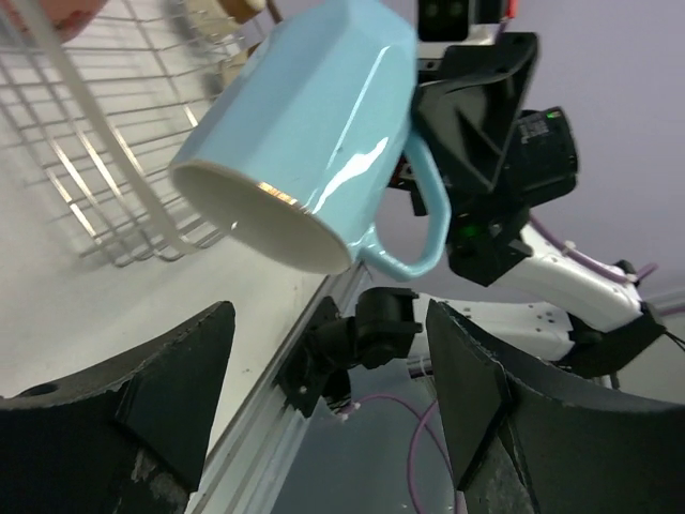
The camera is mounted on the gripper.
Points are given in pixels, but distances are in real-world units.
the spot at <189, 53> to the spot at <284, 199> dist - 20.2 inches
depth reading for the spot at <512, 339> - 19.4 inches
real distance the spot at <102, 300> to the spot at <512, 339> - 16.8 inches
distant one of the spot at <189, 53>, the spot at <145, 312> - the spot at <189, 53>
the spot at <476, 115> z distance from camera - 9.0 inches
